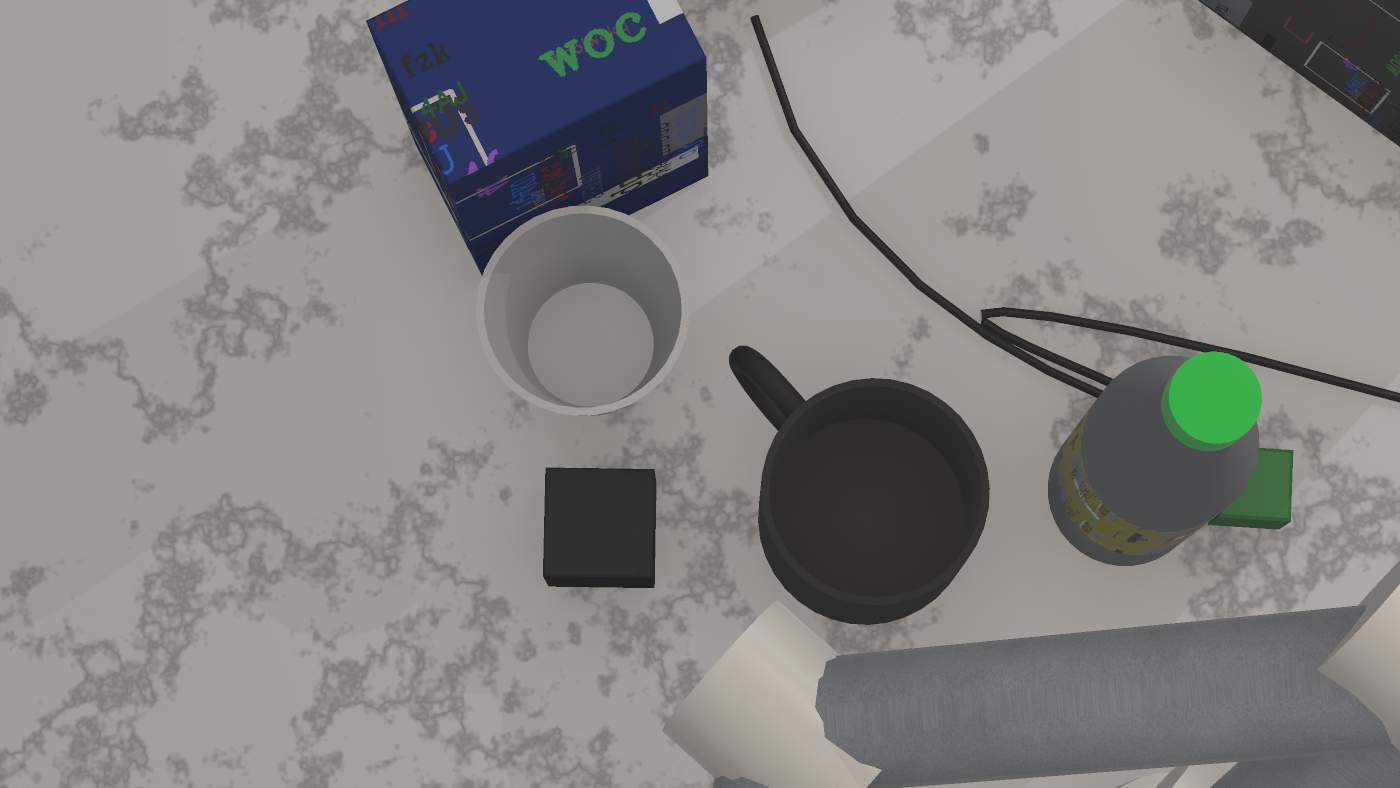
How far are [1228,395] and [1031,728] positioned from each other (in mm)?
124

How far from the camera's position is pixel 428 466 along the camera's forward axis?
123.5 centimetres

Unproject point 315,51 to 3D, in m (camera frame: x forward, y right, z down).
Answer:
(1.262, -0.155, -0.138)

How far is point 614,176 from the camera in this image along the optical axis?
46.25 inches

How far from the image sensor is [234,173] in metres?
1.25

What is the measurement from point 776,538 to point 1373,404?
26.0 centimetres

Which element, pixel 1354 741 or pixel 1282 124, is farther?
pixel 1282 124

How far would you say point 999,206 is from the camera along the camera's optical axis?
1.25 metres

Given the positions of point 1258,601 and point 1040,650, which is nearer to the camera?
point 1040,650

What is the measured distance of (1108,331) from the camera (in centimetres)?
124.0

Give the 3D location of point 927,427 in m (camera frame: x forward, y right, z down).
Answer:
(1.205, 0.088, 0.013)

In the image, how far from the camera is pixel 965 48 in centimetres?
126.1

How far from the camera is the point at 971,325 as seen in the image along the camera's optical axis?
1239 millimetres

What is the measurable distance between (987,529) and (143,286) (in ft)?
1.15

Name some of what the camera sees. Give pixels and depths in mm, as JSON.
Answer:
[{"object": "mug", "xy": [864, 493], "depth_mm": 1228}]

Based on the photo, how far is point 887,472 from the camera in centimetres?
122.9

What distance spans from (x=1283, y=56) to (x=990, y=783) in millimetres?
314
